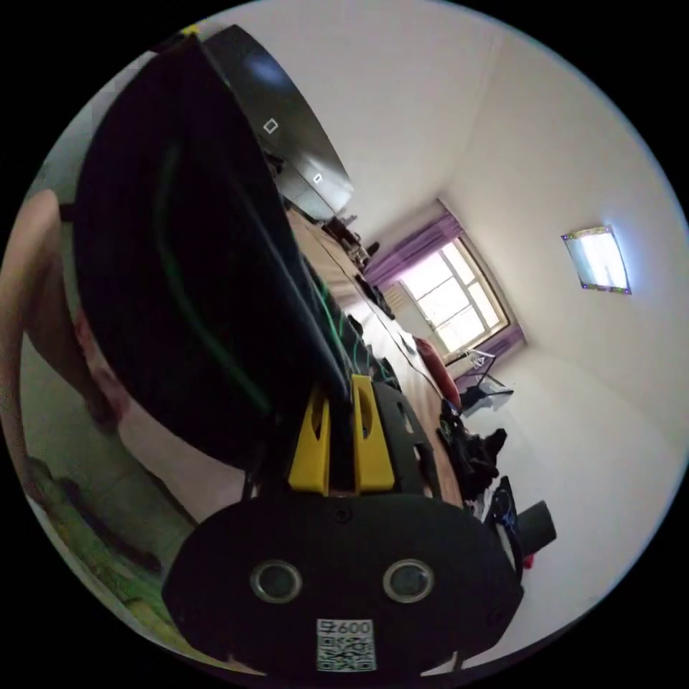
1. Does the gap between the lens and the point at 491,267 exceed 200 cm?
yep
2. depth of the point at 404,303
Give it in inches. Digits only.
186.0
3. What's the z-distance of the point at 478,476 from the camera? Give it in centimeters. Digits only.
64.2
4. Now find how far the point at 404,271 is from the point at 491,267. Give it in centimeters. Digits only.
215.8
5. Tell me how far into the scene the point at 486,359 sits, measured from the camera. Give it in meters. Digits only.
3.035
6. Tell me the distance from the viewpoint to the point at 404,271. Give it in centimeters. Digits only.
436.3
